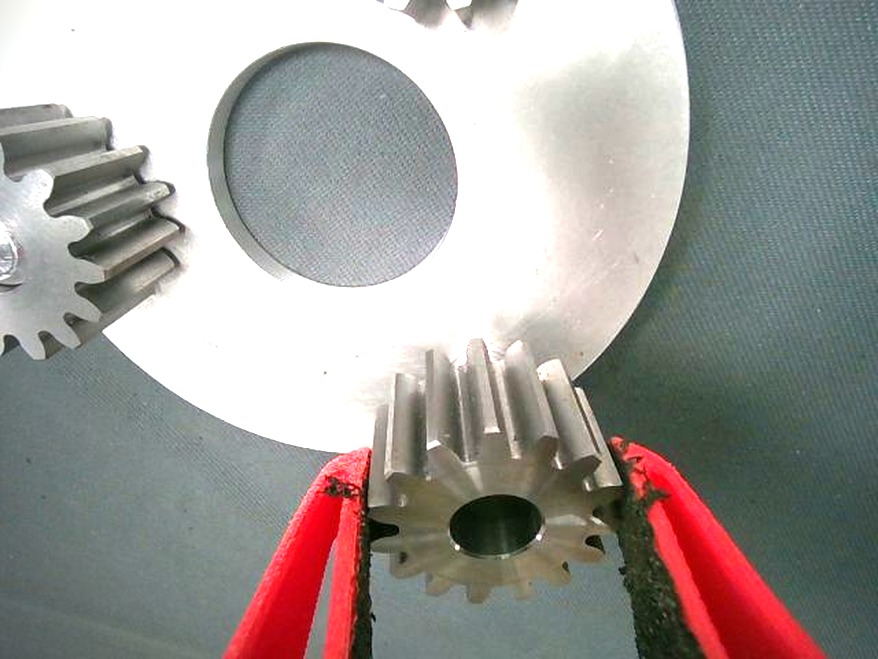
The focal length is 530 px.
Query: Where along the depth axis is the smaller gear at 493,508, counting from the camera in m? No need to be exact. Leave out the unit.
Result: 0.09
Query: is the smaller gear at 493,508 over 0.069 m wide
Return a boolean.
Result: False
